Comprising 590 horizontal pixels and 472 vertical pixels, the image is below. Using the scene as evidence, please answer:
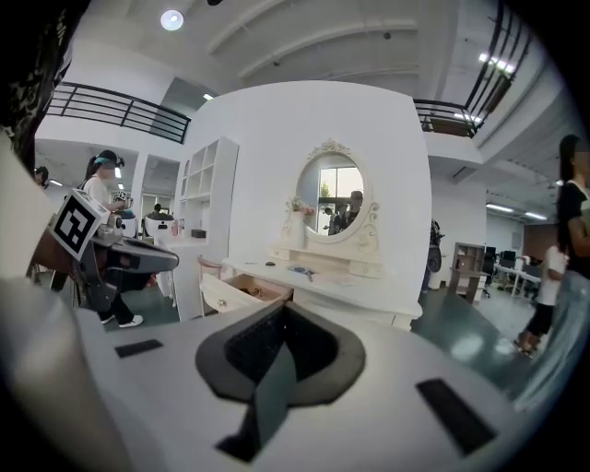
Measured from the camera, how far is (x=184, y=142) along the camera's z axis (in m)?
2.50

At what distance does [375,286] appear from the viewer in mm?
549

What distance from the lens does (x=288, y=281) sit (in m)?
0.58

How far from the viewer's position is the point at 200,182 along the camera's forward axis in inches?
51.78

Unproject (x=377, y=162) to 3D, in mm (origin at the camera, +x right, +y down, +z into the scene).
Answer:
(550, -451, 716)

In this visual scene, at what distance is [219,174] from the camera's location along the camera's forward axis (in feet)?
4.12

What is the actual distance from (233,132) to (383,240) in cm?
197.8

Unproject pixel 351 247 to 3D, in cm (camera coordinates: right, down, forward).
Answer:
(38.9, 7.3, 81.0)

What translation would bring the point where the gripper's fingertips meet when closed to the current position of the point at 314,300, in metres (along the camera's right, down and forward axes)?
(0.114, 0.212, 0.420)

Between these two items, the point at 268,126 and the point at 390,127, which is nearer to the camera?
the point at 390,127

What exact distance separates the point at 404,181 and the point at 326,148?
541mm

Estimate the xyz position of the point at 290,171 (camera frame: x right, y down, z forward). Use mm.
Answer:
(18, -497, 1026)

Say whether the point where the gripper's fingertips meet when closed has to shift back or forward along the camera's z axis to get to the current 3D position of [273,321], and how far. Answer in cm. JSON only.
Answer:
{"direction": "back", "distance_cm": 2.1}

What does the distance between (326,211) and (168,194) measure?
13.465 ft

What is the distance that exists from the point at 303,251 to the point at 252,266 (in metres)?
0.33

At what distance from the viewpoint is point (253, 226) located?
49.21 inches

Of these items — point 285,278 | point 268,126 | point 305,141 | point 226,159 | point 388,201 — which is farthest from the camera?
point 226,159

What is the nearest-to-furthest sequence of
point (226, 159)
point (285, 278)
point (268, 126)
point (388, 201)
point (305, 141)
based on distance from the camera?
point (285, 278) → point (388, 201) → point (305, 141) → point (268, 126) → point (226, 159)

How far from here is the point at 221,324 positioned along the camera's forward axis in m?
0.07

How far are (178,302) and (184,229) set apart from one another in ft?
3.23

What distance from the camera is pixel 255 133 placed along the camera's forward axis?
1.24 meters

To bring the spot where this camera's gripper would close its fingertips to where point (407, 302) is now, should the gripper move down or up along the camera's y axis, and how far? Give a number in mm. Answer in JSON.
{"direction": "down", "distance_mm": 196}

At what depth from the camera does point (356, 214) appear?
816 millimetres

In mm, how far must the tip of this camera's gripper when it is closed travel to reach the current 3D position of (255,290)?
676

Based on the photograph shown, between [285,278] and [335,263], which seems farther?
[335,263]

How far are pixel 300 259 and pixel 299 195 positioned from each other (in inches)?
18.38
